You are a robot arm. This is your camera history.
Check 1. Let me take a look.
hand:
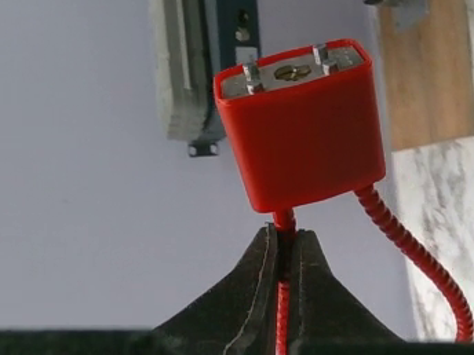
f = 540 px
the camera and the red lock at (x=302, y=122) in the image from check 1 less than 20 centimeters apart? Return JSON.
{"estimate": true}
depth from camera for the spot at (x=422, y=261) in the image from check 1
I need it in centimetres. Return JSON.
{"estimate_cm": 14.8}
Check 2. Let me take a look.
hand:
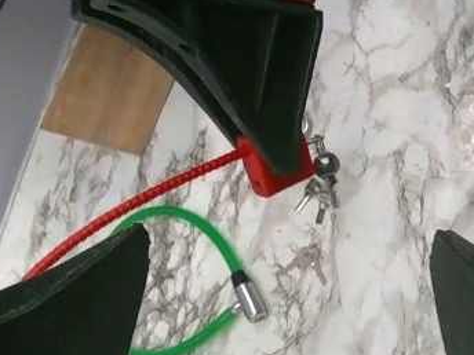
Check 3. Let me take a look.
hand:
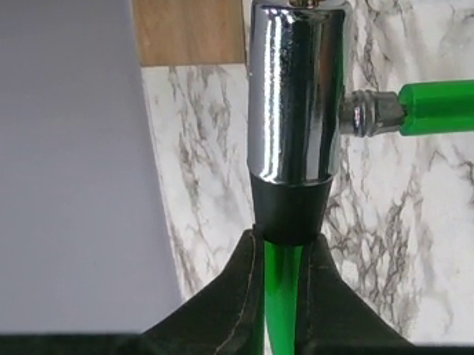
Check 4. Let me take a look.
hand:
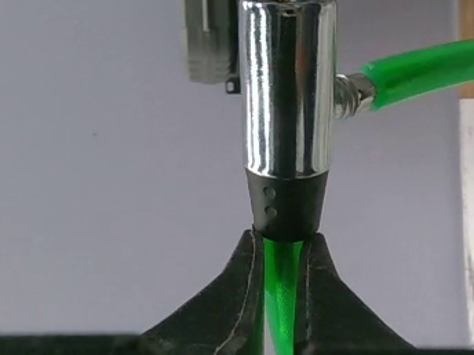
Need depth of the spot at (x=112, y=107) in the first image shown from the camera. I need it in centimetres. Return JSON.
{"estimate_cm": 79.9}
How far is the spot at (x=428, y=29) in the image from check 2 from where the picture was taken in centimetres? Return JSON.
{"estimate_cm": 57.9}
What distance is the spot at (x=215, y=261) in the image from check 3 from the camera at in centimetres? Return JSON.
{"estimate_cm": 69.3}
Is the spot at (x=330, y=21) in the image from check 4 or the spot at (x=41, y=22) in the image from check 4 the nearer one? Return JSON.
{"estimate": "spot at (x=330, y=21) in the image from check 4"}
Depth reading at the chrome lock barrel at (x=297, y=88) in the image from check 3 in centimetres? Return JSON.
{"estimate_cm": 11.1}
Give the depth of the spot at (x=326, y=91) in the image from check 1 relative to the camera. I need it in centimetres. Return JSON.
{"estimate_cm": 11.0}
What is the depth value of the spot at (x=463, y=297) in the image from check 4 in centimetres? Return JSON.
{"estimate_cm": 74.1}
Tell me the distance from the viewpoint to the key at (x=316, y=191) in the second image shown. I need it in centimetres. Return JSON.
{"estimate_cm": 59.3}
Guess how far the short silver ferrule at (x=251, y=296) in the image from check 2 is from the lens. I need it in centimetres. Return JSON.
{"estimate_cm": 57.8}
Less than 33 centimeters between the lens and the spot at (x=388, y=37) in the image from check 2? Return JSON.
{"estimate": false}
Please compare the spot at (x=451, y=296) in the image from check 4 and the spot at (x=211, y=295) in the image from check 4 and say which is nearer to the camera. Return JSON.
{"estimate": "spot at (x=211, y=295) in the image from check 4"}
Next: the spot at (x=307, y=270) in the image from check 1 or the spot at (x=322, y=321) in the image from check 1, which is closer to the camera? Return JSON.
{"estimate": "spot at (x=322, y=321) in the image from check 1"}
